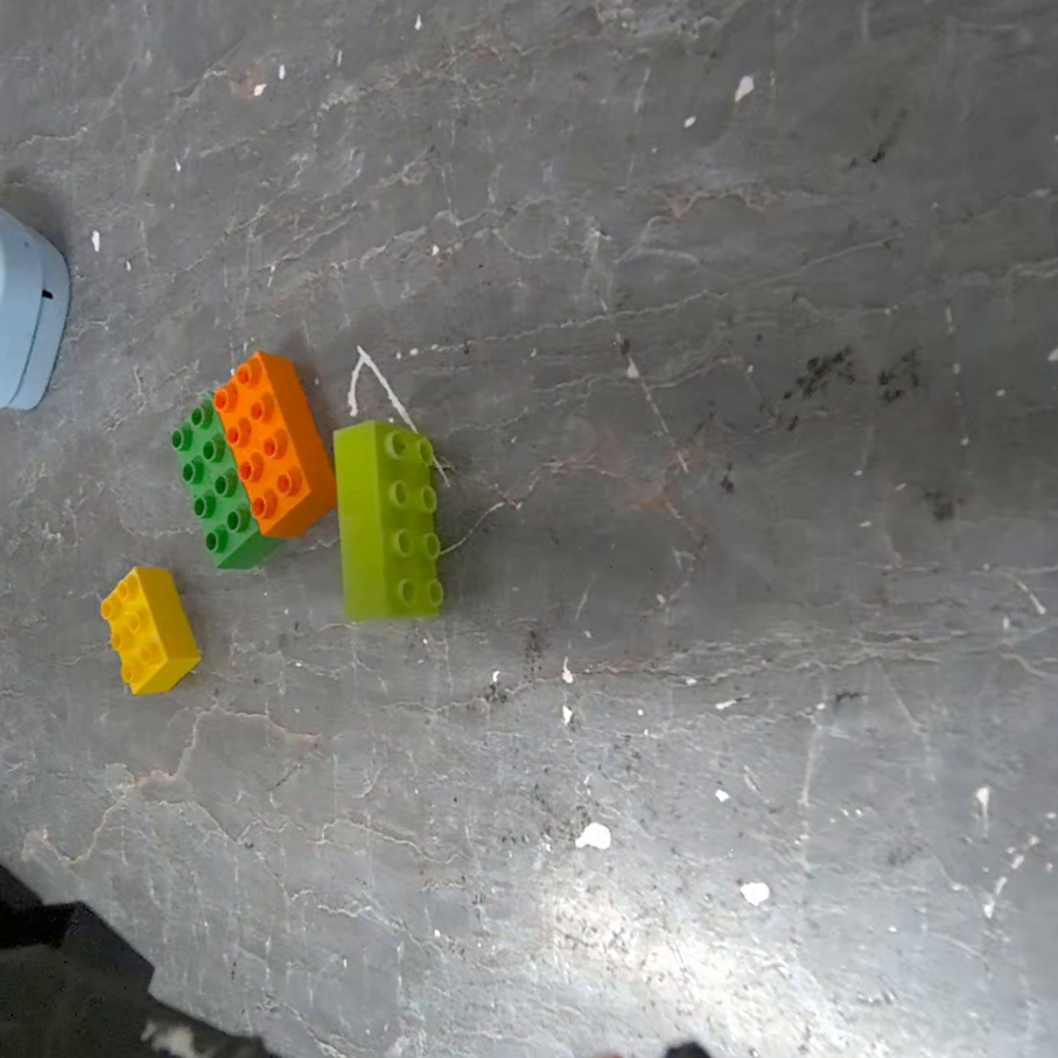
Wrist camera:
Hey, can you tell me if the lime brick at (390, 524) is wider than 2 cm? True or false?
True
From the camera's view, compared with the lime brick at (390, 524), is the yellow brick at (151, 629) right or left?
left
